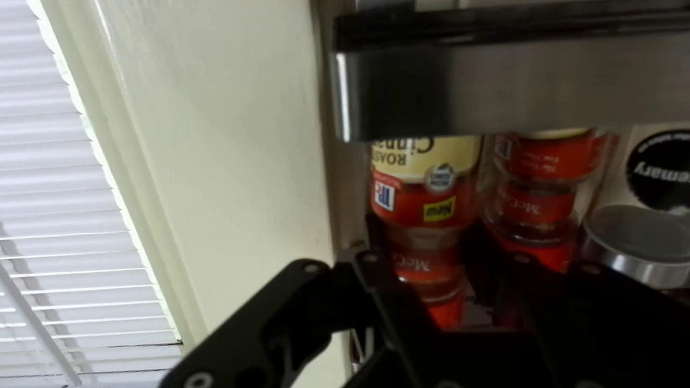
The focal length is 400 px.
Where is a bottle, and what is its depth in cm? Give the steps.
Location: (420, 205)
Edges: (373, 227), (461, 232)
Span in pixels = √((461 - 373)² + (232 - 227)²) = 88 px
True span ≈ 3.4 cm
Distance from the camera = focal length × true span / span in pixels = 400 × 3.4 / 88 = 15.5 cm
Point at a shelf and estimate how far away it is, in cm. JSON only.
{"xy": [512, 87], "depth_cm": 10.7}
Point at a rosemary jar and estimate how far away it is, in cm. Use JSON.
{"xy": [641, 232], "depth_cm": 16.5}
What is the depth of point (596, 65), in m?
0.104
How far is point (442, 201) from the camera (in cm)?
14.4
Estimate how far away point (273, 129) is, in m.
0.178
